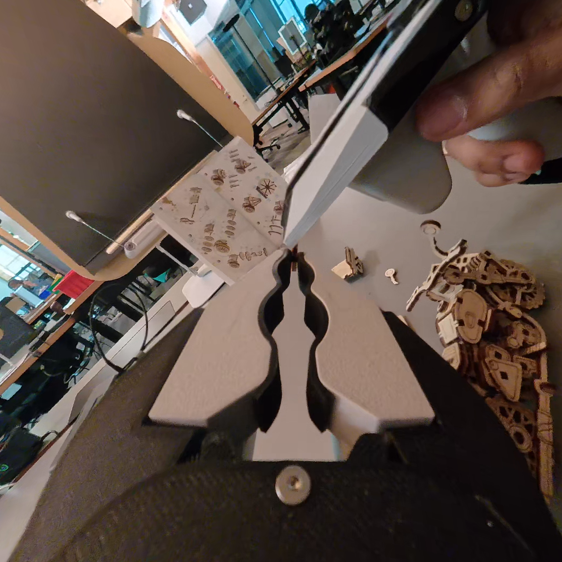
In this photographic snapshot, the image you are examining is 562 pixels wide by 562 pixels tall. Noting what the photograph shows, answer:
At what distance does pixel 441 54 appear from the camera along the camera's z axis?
0.312 feet

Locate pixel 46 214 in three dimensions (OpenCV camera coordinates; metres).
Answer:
(-0.317, -0.090, 0.425)

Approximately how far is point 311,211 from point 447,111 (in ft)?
0.208

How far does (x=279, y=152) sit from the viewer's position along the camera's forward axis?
4.952 m

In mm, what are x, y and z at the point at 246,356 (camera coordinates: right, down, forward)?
(-9, 20, 80)

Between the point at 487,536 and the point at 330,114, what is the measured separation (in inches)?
116.42

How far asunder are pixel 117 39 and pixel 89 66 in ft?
0.194

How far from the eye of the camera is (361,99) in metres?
0.110

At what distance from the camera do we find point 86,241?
425mm

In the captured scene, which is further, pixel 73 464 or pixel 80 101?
pixel 80 101

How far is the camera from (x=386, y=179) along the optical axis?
0.414 ft

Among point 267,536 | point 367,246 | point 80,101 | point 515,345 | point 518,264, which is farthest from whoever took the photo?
point 80,101

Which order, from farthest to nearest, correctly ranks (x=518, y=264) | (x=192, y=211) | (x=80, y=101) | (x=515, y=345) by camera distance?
1. (x=80, y=101)
2. (x=192, y=211)
3. (x=518, y=264)
4. (x=515, y=345)

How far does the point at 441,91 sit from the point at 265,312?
0.347ft

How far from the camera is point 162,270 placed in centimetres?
233.5

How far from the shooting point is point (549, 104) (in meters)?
0.128

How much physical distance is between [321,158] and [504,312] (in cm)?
11.8

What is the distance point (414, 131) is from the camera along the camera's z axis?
119 millimetres

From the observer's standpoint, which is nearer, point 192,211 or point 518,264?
point 518,264

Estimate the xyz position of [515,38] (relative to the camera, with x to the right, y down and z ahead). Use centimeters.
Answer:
(9.3, -9.6, 11.2)

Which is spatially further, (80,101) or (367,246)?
(80,101)

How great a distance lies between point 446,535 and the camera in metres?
0.043

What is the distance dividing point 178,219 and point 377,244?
26.4 centimetres
